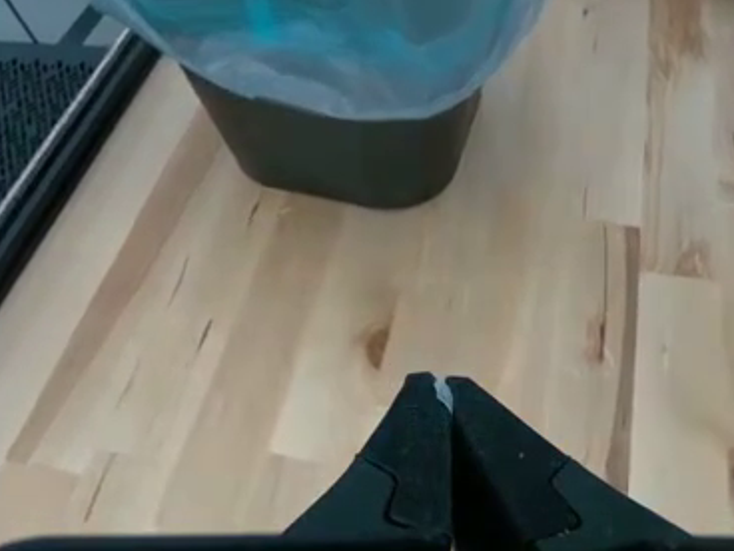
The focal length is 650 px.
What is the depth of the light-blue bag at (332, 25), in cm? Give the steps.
True size ~ 18.2 cm
Edges: (128, 25), (531, 25)
Apparent size = 531 - 128 = 403 px
Depth = focal length * true size / apparent size = 650 * 18.2 / 403 = 29.4 cm
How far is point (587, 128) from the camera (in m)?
0.443
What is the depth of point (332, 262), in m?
0.388
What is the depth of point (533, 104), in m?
0.457
